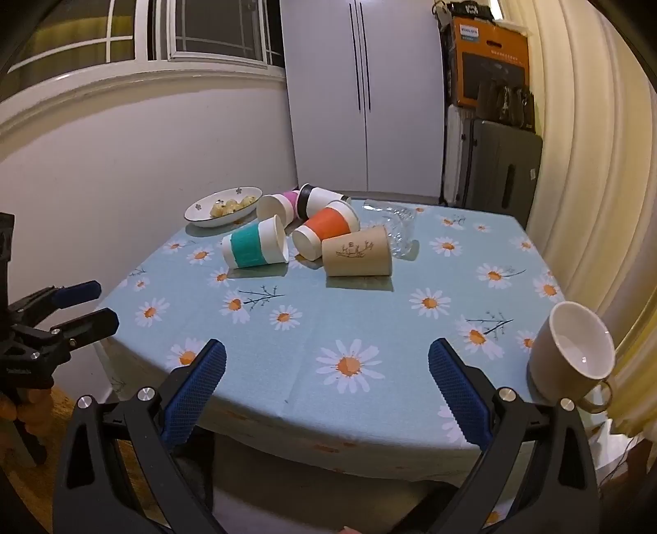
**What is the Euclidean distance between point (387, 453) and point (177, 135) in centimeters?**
about 105 cm

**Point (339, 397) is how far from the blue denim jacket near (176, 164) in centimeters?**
not visible

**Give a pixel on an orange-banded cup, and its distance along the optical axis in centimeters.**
(327, 230), 37 cm

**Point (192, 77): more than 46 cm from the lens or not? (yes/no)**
yes

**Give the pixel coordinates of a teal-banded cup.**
(257, 243)

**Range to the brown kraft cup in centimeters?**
about 31 cm

